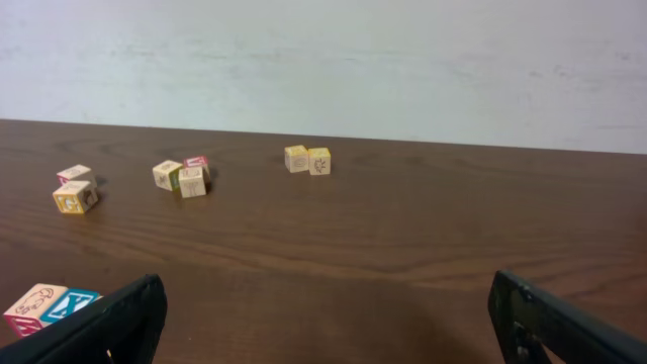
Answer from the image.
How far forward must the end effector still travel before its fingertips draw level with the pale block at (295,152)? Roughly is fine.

About 39 centimeters.

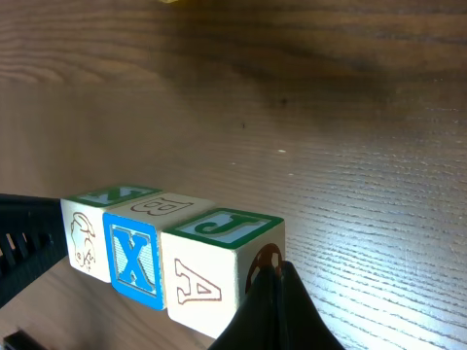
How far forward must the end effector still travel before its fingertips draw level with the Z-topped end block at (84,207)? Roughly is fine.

About 3 centimeters.

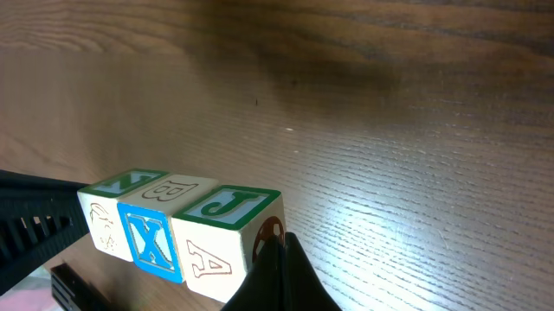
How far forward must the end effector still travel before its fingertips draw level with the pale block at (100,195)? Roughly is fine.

About 3 centimeters.

